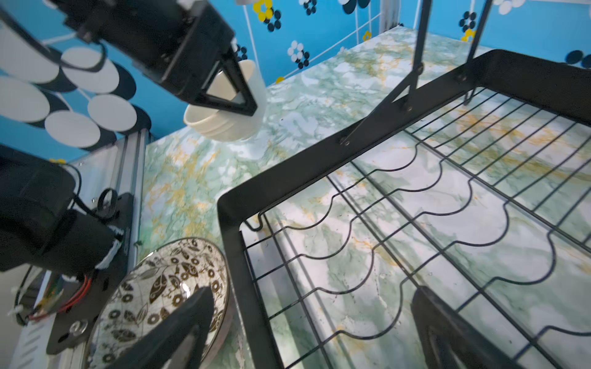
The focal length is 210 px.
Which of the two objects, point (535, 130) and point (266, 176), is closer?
point (266, 176)

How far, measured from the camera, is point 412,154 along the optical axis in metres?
0.278

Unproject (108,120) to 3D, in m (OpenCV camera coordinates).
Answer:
(-0.415, -0.116, 0.429)

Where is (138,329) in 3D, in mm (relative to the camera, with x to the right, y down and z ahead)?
(-157, 129, 192)

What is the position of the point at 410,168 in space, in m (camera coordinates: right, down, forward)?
(0.132, -0.014, 0.265)

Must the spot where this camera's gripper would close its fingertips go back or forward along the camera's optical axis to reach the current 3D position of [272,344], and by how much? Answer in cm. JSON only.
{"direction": "forward", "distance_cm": 6.8}

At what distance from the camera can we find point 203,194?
321mm

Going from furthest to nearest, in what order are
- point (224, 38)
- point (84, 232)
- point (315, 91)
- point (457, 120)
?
point (315, 91) → point (457, 120) → point (84, 232) → point (224, 38)

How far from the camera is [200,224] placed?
285 millimetres

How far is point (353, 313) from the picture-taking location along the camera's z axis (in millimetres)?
186

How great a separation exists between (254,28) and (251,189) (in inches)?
16.39

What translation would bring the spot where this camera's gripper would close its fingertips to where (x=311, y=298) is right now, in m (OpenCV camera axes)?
(0.004, 0.055, 0.104)

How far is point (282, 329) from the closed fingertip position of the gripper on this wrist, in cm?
12.2

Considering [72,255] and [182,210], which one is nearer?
[72,255]

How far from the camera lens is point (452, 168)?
25.5 centimetres

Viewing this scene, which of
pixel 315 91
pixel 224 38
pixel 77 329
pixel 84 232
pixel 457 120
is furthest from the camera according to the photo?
pixel 315 91

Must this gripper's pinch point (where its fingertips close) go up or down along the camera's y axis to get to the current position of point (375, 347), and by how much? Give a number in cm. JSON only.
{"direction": "down", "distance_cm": 7.7}

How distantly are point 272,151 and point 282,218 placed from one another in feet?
0.431

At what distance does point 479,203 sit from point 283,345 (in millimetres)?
237

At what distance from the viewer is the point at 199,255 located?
213 millimetres

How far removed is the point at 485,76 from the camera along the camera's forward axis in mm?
300

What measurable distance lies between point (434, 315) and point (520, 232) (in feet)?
0.648

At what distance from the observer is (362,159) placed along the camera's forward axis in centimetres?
28.9

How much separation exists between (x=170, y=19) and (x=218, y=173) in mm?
218

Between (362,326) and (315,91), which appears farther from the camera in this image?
(315,91)

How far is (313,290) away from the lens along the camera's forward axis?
0.650 ft

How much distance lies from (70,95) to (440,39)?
0.776 meters
